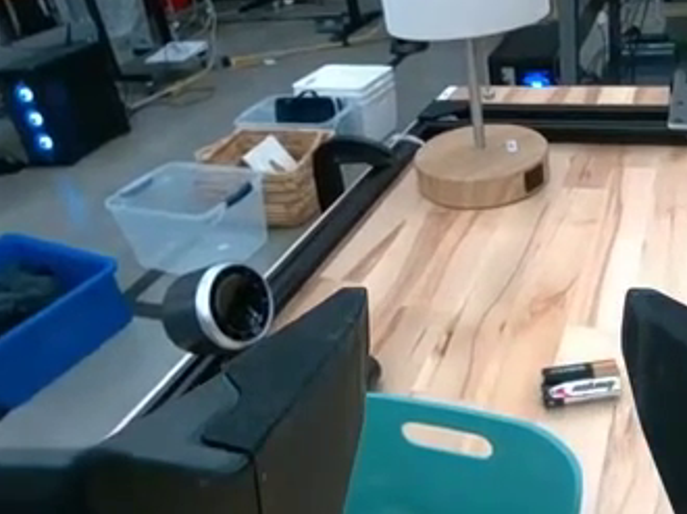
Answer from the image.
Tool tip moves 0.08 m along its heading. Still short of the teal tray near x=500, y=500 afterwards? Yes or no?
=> Yes.
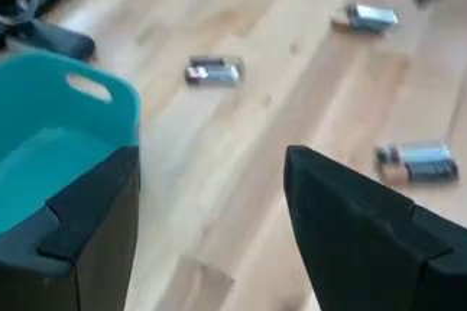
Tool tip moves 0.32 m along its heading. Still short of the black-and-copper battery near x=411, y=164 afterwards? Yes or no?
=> No.
